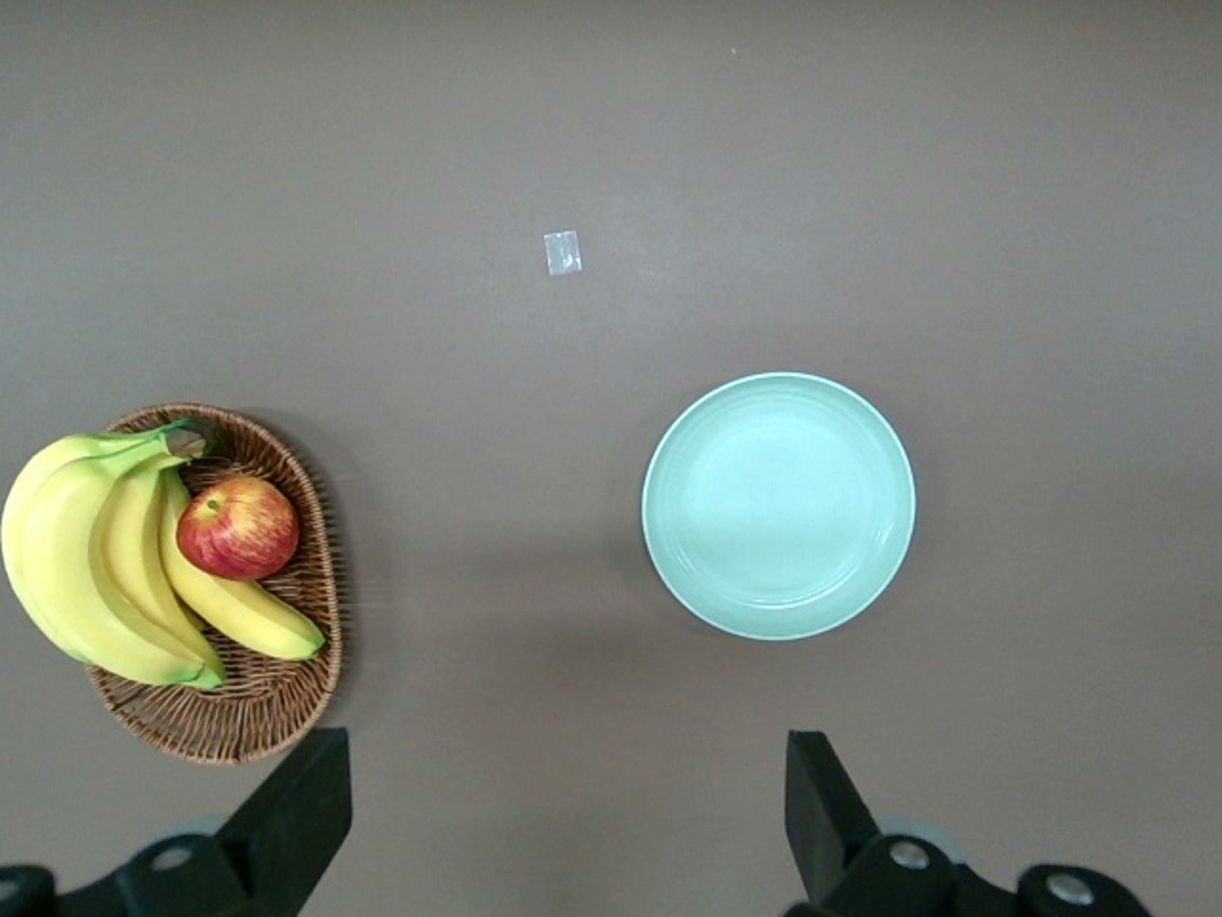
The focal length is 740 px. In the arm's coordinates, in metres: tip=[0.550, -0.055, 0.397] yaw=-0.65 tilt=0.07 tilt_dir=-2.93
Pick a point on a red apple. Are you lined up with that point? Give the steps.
Red apple: at (239, 530)
Where the gripper would land: (629, 472)
Offset right in the image ≈ -0.268 m
Offset up in the image ≈ -0.027 m
Image right, in the arm's axes = (cos(yaw), sin(yaw)) = (cos(-0.65), sin(-0.65)) = (0.796, -0.605)
Image up, in the arm's axes = (-sin(yaw), cos(yaw)) = (0.605, 0.796)
Move = offset right · image right + offset up · image up = -0.268 · (0.796, -0.605) + (-0.027) · (0.605, 0.796) = (-0.230, 0.141) m
New position = tip + move = (0.550, -0.055) + (-0.230, 0.141) = (0.320, 0.086) m
Length of the move = √((-0.230)² + 0.141²) = 0.270 m
Lined up (within 0.02 m)? 0.270 ≥ 0.02, so no
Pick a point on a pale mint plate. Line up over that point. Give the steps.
Pale mint plate: at (778, 505)
Where the gripper would land: (629, 472)
Offset right in the image ≈ 0.111 m
Offset up in the image ≈ -0.026 m
Image right, in the arm's axes = (cos(yaw), sin(yaw)) = (cos(-0.65), sin(-0.65)) = (0.796, -0.605)
Image up, in the arm's axes = (-sin(yaw), cos(yaw)) = (0.605, 0.796)
Move = offset right · image right + offset up · image up = 0.111 · (0.796, -0.605) + (-0.026) · (0.605, 0.796) = (0.073, -0.088) m
New position = tip + move = (0.550, -0.055) + (0.073, -0.088) = (0.623, -0.143) m
Length of the move = √(0.073² + (-0.088)²) = 0.114 m
Already lined up (within 0.02 m)? 0.114 ≥ 0.02, so no
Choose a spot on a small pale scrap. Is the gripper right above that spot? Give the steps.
Small pale scrap: at (562, 243)
Where the gripper would land: (629, 472)
Offset right in the image ≈ -0.046 m
Offset up in the image ≈ 0.170 m
Image right, in the arm's axes = (cos(yaw), sin(yaw)) = (cos(-0.65), sin(-0.65)) = (0.796, -0.605)
Image up, in the arm's axes = (-sin(yaw), cos(yaw)) = (0.605, 0.796)
Move = offset right · image right + offset up · image up = -0.046 · (0.796, -0.605) + 0.170 · (0.605, 0.796) = (0.066, 0.163) m
New position = tip + move = (0.550, -0.055) + (0.066, 0.163) = (0.616, 0.108) m
Length of the move = √(0.066² + 0.163²) = 0.176 m
Lined up (within 0.02 m)? 0.176 ≥ 0.02, so no
